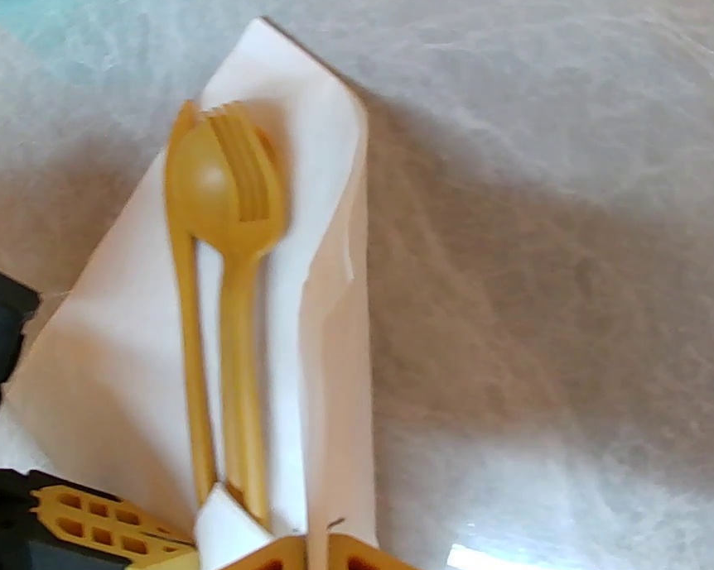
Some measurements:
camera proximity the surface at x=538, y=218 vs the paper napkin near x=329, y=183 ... the surface at x=538, y=218
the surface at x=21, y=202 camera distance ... 24.2 centimetres
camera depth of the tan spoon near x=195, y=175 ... 16.9 centimetres
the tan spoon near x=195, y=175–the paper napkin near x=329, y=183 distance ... 4.3 centimetres
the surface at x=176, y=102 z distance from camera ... 19.7 centimetres
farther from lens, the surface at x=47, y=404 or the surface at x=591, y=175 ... the surface at x=47, y=404
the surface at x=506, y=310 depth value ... 14.7 centimetres
